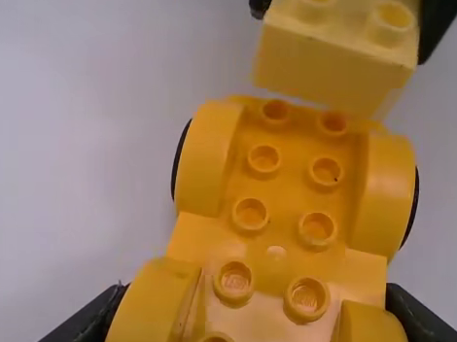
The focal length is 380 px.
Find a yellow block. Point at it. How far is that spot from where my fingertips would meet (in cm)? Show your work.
Where the fingertips would meet: pixel (246, 307), depth ~ 9.5 cm
Yellow block: pixel (338, 49), depth ~ 7.4 cm
Ahead = object depth - fingertip depth = 7.4 - 9.5 = -2.1 cm
Right of the fingertips ~ 1.8 cm
Down from the fingertips ~ -5.8 cm
Distance = sqrt(ahead**2 + right**2 + down**2) = sqrt((-2.1)**2 + 1.8**2 + (-5.8)**2) = 6.4 cm
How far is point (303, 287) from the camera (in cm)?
8.1
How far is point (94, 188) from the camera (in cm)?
11.6
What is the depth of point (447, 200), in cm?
12.7
